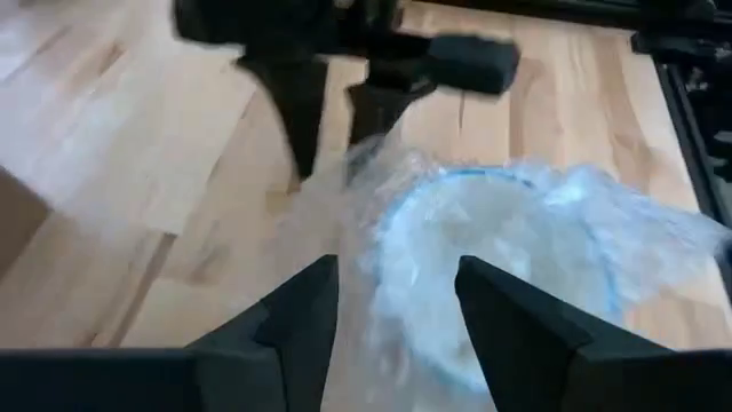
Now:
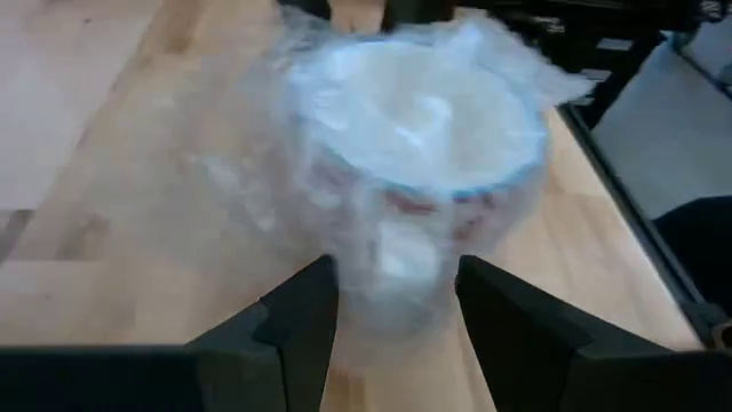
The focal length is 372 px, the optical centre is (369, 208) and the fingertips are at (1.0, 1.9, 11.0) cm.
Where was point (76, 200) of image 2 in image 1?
[210, 229]
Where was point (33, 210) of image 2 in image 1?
[179, 235]
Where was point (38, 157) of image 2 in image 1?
[183, 185]
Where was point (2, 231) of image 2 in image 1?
[157, 250]
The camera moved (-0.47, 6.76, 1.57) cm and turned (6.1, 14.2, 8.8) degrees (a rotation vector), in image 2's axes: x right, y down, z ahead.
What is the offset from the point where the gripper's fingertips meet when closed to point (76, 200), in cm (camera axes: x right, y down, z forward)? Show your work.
In image 1: (210, 229)
Lens distortion: small
Corrected for the turn = (210, 229) rotated by (-6.1, -14.2, -8.8) degrees = (91, 312)
Parallax in y = 312 - 200 = 112 px
Pixels from centre = 312 - 208 = 104 px
Depth = (focal length × move down - pixels from centre × move ahead) / parallax = (372 × 6.76 - 104 × 1.57) / 112 = (2514.72 - 163.28) / 112 = 2351.44 / 112 = 21.0 cm
Right of the camera ≈ -16.8 cm
Down from the camera ≈ -0.4 cm
Offset = (right, down, depth) - fingertips = (-16.8, -0.4, 21.0) - (1.0, 1.9, 11.0) = (-17.8, -2.3, 10.0) cm
Between the fingers? no
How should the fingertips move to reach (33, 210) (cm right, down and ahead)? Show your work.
In image 1: (179, 235)
Lens distortion: small
Corrected for the turn = (179, 235) rotated by (-6.1, -14.2, -8.8) degrees = (49, 327)
Parallax in y = 327 - 210 = 117 px
Pixels from centre = 327 - 208 = 119 px
Depth = (focal length × move down - pixels from centre × move ahead) / parallax = (372 × 6.76 - 119 × 1.57) / 117 = (2514.72 - 186.83) / 117 = 2327.89 / 117 = 19.9 cm
Right of the camera ≈ -18.2 cm
Down from the camera ≈ 0.1 cm
Offset = (right, down, depth) - fingertips = (-18.2, 0.1, 19.9) - (1.0, 1.9, 11.0) = (-19.2, -1.8, 8.9) cm
Between the fingers? no
